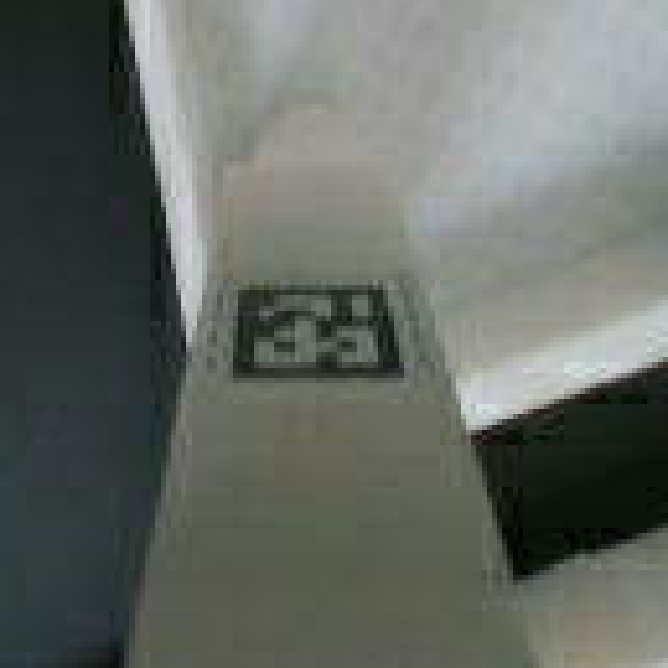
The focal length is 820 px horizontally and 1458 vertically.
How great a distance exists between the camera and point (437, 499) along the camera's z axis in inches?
3.09

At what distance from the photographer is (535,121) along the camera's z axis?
0.602 ft

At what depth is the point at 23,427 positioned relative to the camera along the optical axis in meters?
0.198

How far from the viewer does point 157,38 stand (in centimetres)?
15.5

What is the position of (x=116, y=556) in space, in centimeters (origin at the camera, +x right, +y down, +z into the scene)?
(-5.5, 3.2, 20.5)

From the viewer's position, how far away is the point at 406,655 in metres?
0.064

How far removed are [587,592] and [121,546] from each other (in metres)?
0.113

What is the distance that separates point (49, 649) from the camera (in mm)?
210

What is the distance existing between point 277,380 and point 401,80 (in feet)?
0.310

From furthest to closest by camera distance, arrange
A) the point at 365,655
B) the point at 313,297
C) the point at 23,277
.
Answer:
the point at 23,277 → the point at 313,297 → the point at 365,655

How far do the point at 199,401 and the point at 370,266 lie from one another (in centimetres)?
3.7

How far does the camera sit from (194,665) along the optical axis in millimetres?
63

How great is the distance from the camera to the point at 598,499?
20.3 cm

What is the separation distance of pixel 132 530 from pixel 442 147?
0.093m

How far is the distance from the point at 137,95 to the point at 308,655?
0.134 m

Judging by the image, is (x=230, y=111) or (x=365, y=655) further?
(x=230, y=111)

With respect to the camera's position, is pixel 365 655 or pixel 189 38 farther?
pixel 189 38

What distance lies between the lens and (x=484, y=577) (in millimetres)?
70

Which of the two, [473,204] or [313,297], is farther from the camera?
[473,204]

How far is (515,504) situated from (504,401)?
1.60 inches

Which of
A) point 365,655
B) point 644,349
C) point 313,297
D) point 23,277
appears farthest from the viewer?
point 23,277

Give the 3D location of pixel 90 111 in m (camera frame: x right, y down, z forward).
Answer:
(-0.056, -0.029, 0.183)

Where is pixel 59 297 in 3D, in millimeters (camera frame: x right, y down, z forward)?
(-66, -5, 192)
